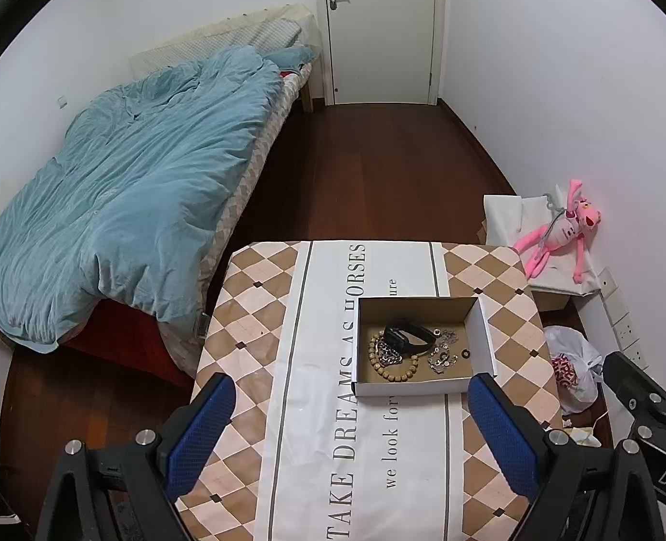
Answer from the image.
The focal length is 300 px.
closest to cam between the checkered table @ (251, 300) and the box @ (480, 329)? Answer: box
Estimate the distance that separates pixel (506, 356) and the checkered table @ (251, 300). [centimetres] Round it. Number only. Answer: 43
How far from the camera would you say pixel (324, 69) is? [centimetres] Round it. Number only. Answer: 195
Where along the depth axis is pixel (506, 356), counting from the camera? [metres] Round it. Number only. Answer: 0.39
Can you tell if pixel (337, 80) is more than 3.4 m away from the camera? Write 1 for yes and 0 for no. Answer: 0
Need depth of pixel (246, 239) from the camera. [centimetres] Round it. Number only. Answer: 125
